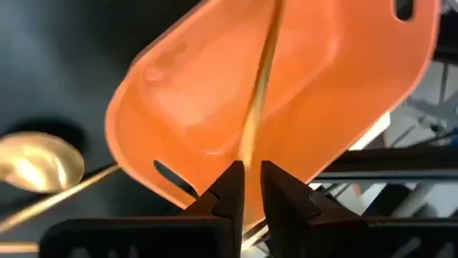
**To grab the gold utensil handle at [37, 208], do I steer left or right? Use a full sentence.**
Measured against the claw, the gold utensil handle at [37, 208] lies left.

**how far is the gold utensil handle at [37, 208] in front of gripper along the direction its pointing
Measure in metres. No need to be exact. Use a full sentence.**
Along where the gripper points, the separation between its tips and the gold utensil handle at [37, 208] is 0.05 m.

